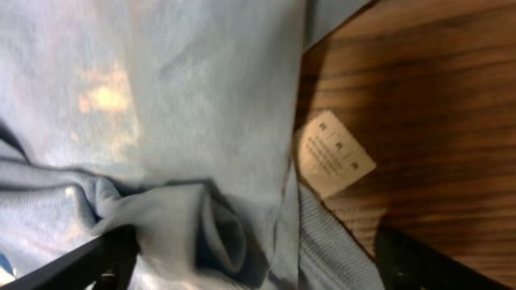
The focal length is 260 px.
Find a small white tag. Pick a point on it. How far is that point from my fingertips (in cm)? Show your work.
Where the fingertips would meet: at (255, 239), depth ≈ 9.5 cm
Small white tag: at (334, 161), depth ≈ 9.2 cm
Ahead = object depth − fingertip depth = 9.2 − 9.5 = -0.3 cm
Right of the fingertips ≈ 2.8 cm
Down from the fingertips ≈ -2.9 cm
Straight-line distance = √(ahead² + right² + down²) = √((-0.3)² + 2.8² + (-2.9)²) = 4.0 cm
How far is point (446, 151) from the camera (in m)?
0.08
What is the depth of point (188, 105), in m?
0.07
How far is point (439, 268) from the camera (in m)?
0.06
